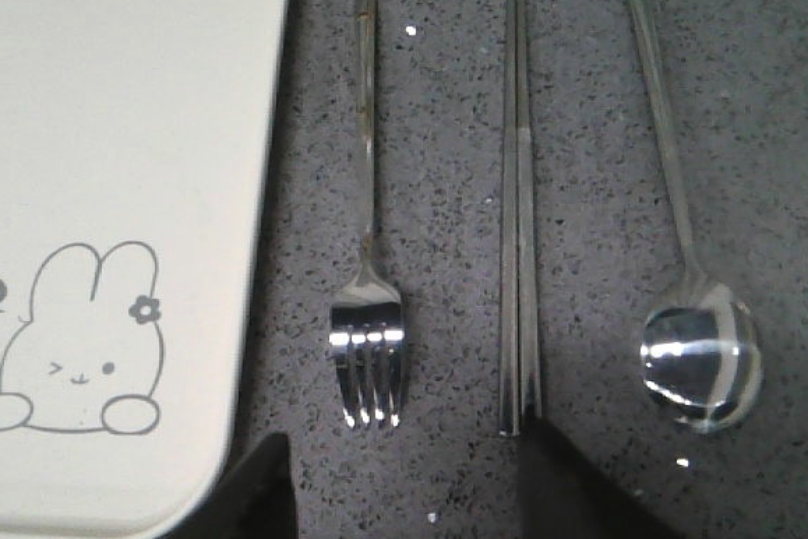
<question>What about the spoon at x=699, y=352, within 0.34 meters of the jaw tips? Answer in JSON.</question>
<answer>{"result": true}</answer>
